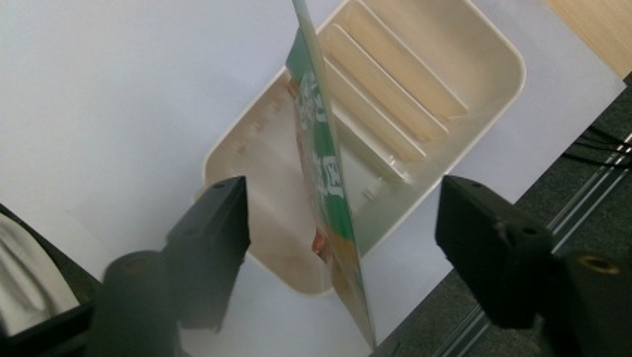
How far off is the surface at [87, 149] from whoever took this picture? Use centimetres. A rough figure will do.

Maybe 32 cm.

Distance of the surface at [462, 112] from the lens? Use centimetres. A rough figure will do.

Maybe 27 cm.

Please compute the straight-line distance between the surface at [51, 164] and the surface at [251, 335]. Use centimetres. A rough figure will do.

Roughly 27 cm.

